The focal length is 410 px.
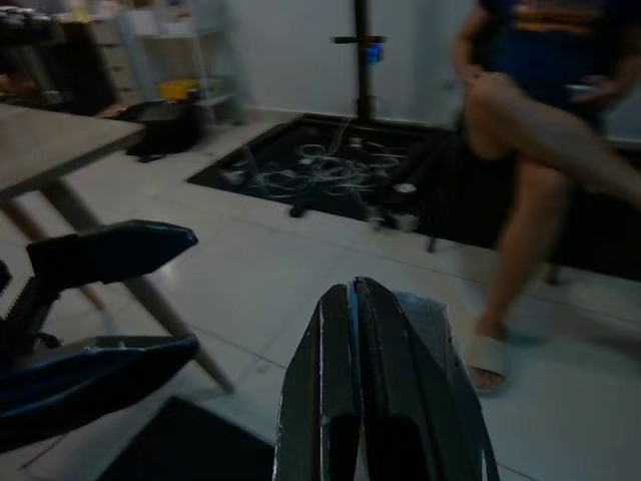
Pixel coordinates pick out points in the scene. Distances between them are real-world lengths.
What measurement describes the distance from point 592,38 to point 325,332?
124.8cm

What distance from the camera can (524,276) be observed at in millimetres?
938

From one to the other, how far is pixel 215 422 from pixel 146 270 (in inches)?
34.60

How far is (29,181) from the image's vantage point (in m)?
0.583

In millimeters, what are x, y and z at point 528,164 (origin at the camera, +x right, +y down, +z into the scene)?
(454, -152, 891)

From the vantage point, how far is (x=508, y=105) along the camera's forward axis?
853 millimetres

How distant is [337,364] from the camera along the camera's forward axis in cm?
7.5

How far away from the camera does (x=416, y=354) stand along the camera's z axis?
0.075 meters

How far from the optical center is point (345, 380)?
7.3 centimetres

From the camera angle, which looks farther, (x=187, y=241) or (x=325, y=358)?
(x=187, y=241)

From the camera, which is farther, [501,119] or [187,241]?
[501,119]

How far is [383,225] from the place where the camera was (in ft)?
5.011

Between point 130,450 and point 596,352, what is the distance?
3.745ft

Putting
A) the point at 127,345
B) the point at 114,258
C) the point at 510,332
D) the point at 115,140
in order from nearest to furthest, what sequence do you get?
the point at 127,345
the point at 114,258
the point at 115,140
the point at 510,332

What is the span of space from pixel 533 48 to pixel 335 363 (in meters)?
1.225

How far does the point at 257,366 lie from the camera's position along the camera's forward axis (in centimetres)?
108.2

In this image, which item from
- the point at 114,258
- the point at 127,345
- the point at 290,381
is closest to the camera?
the point at 290,381

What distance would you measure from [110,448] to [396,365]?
111.6cm

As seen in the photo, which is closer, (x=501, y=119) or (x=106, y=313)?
(x=501, y=119)

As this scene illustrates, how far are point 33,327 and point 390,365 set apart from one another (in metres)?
0.183

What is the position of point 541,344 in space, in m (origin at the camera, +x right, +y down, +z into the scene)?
(0.567, 0.282, 1.045)

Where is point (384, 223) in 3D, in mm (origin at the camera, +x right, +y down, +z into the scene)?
(235, -39, 1524)

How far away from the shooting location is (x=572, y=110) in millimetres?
1013
